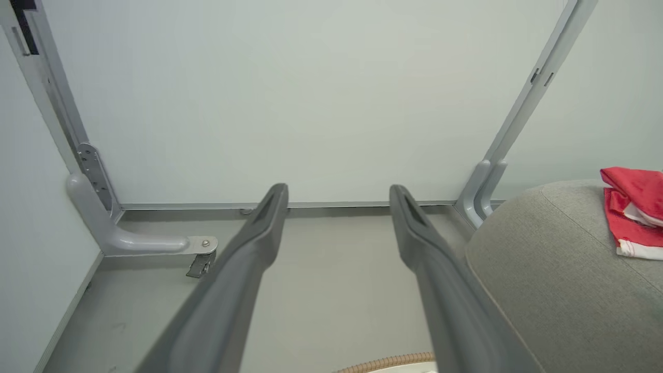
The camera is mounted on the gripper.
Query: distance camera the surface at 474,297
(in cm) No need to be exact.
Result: Roughly 6 cm.
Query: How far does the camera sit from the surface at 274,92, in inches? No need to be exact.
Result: The depth is 20 in.
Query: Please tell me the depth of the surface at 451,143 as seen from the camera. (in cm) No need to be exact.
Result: The depth is 67 cm.
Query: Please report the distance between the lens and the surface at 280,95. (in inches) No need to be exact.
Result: 20 in.
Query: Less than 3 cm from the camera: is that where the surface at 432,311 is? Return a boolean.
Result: False
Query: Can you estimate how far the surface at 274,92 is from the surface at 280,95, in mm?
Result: Roughly 12 mm in a straight line.
